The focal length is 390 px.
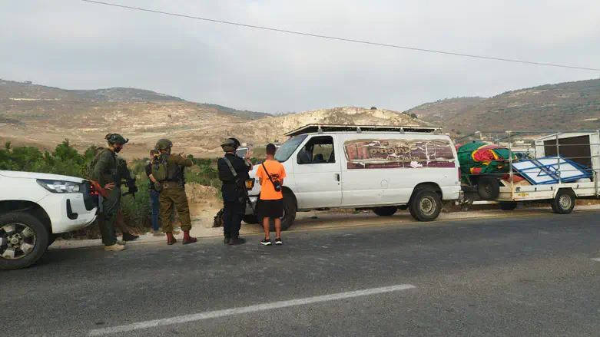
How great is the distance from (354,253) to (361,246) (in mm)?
553

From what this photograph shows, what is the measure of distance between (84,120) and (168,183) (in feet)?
278

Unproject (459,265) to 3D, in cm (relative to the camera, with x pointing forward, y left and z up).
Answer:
(533, -221, -134)

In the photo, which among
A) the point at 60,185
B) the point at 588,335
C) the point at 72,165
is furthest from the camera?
the point at 72,165

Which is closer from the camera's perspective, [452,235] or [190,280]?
[190,280]

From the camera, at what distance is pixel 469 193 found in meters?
11.3

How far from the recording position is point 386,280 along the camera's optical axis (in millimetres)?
4578

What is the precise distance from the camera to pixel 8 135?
4894cm

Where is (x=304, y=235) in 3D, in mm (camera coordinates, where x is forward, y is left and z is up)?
(7699, -92, -1335)

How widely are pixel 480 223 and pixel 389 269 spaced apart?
506cm

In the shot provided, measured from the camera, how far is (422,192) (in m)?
9.41

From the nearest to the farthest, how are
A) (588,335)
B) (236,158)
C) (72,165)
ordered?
(588,335) < (236,158) < (72,165)

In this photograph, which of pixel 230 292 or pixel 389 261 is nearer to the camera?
pixel 230 292

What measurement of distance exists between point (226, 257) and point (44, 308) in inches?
95.7

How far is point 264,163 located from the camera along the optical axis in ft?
21.9

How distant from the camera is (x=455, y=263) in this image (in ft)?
17.7

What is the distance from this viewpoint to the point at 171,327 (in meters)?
3.27

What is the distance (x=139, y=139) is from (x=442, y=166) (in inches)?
2337

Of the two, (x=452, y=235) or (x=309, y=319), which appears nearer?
(x=309, y=319)

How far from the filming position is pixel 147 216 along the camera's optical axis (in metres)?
9.24

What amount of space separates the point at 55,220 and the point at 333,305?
4038 mm

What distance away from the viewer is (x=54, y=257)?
5.81 m

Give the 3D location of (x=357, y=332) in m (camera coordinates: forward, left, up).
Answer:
(3.18, -0.48, -1.35)
